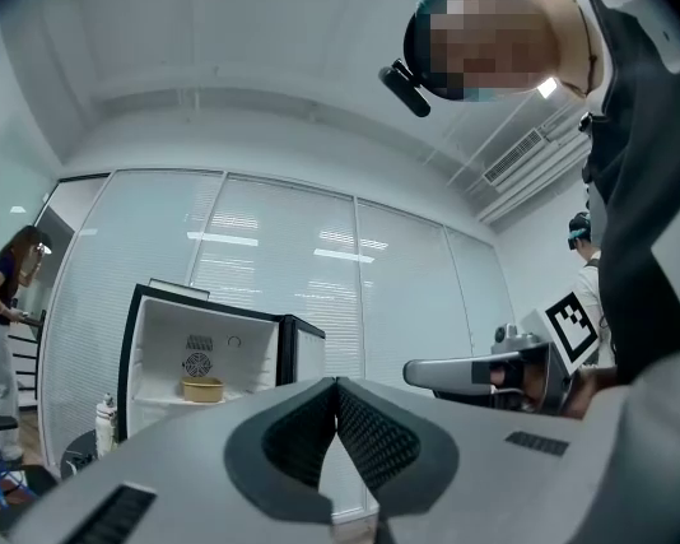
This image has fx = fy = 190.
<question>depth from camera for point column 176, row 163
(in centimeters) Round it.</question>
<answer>116</answer>
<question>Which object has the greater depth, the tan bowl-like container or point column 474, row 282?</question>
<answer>point column 474, row 282</answer>
